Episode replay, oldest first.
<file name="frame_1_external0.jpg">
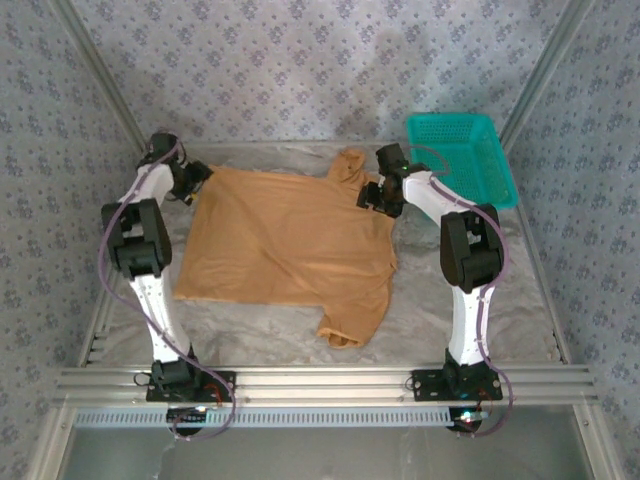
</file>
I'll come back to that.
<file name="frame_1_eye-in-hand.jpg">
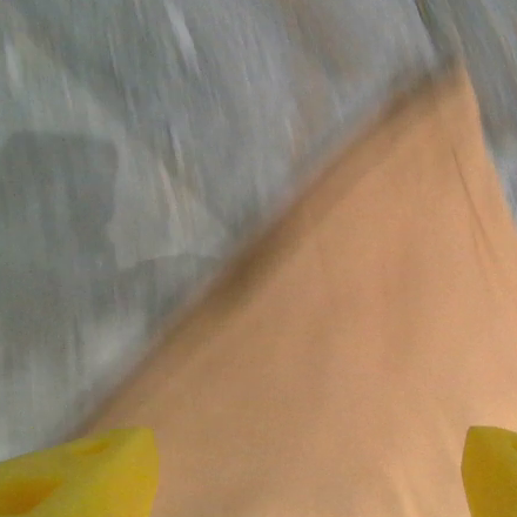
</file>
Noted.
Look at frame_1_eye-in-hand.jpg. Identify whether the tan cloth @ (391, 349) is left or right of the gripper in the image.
right
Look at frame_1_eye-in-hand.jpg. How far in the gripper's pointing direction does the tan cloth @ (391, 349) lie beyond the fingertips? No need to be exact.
~7 cm
